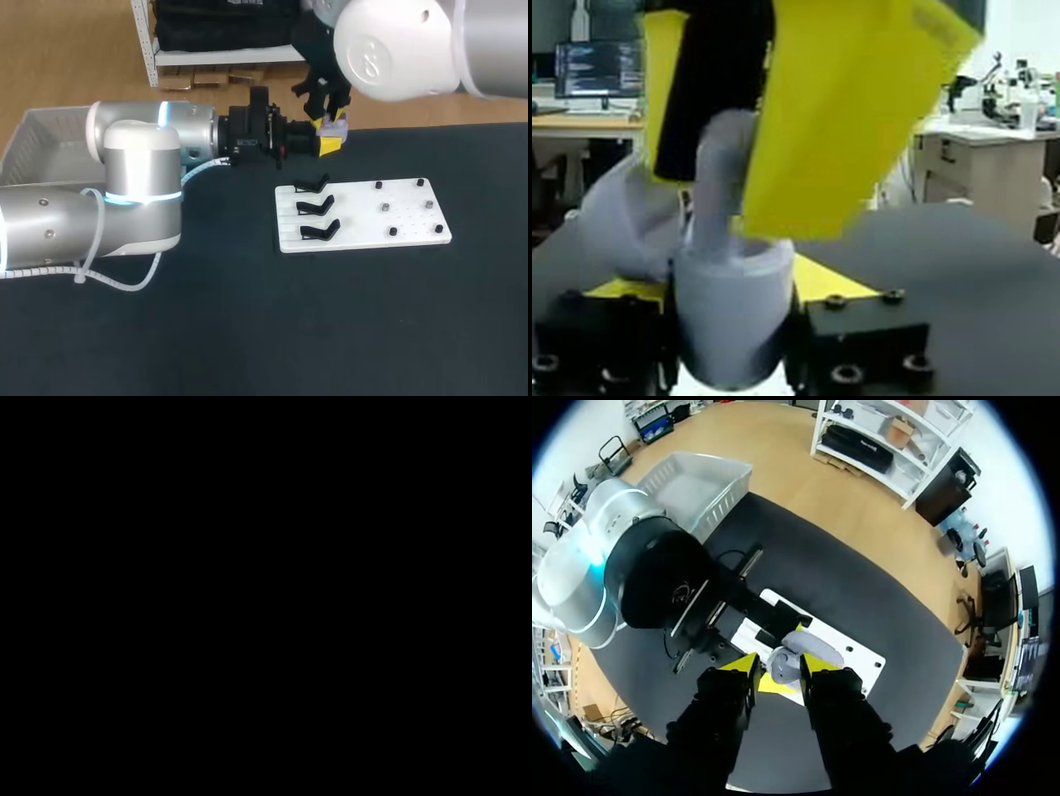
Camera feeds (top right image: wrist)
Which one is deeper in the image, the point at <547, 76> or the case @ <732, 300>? The point at <547, 76> is the farther one.
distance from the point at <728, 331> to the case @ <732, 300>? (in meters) Close to 0.008m.
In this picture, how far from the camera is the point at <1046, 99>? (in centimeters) Estimated at 212.4cm.
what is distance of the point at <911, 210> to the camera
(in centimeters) Roughly 73.0cm.
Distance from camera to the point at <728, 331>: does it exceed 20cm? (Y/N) N
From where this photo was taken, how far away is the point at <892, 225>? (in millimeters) Its depth is about 668mm.
